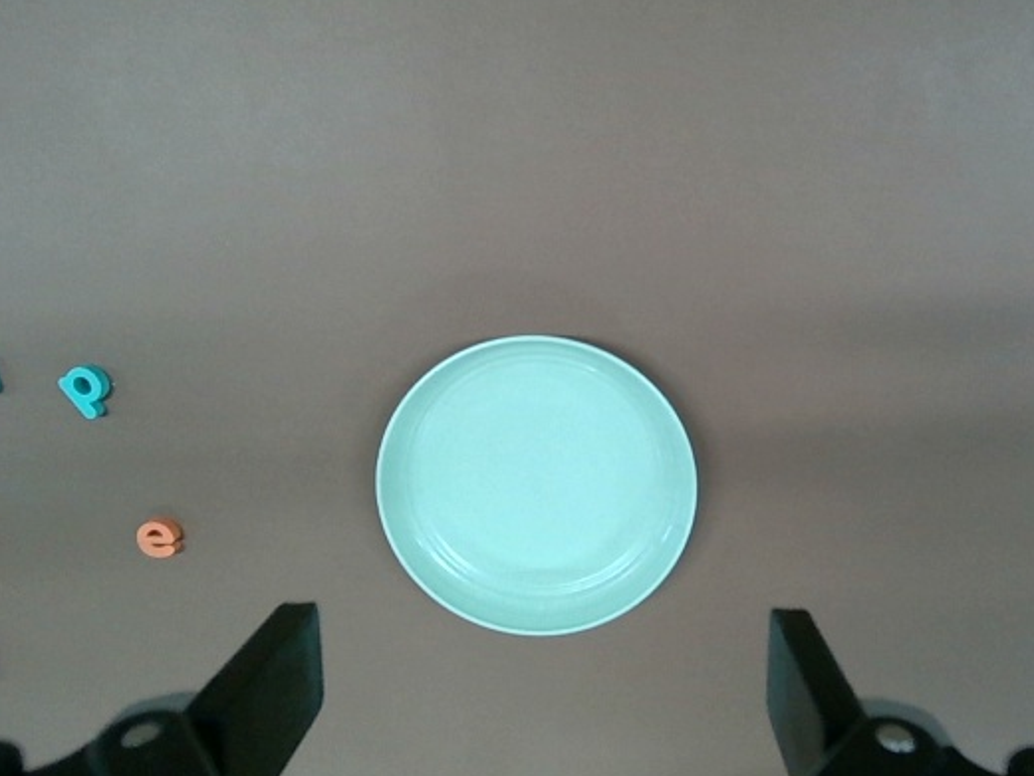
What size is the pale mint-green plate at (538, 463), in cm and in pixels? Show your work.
Real size ≈ 19.8 cm
Opposite edges: (378, 485), (695, 485)
Apparent size = 695 − 378 = 317 px
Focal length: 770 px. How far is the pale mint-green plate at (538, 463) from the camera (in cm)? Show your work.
Distance from the camera = focal length × real size / apparent size = 770 × 19.8 / 317 = 48.1 cm
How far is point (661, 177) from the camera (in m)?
0.455
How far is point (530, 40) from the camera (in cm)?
44.0
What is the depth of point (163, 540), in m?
0.507
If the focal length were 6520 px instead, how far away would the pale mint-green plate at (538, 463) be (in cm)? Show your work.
Distance from the camera = focal length × real size / apparent size = 6520 × 19.8 / 317 = 407.2 cm
